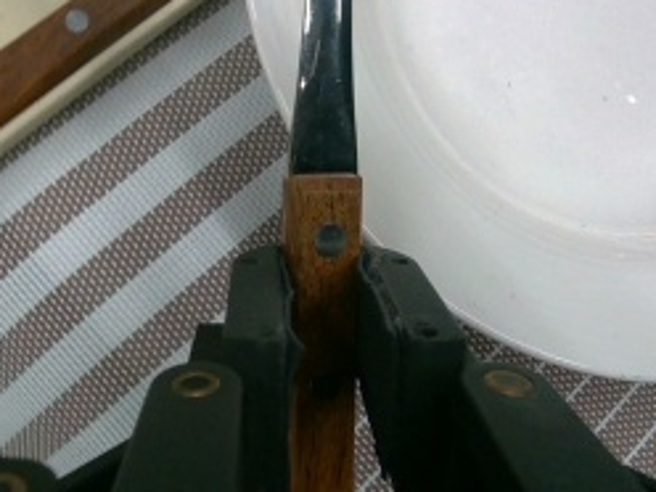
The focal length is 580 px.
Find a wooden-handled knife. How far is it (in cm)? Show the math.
Position in the image: (41, 62)
Edge pixels: (15, 40), (52, 89)
Size in pixels = √((52 - 15)² + (89 - 40)²) = 61 px
Real size ≈ 1.5 cm
Depth = focal length · real size / size in pixels = 580 · 1.5 / 61 = 14.3 cm
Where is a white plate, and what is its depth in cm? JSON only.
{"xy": [615, 141], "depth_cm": 17.3}
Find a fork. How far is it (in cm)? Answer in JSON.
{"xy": [321, 215], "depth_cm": 9.2}
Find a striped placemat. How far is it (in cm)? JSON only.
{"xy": [83, 260], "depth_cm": 15.2}
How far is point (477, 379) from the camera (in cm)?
7.1
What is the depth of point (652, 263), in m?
0.151
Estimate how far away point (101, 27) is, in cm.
14.7
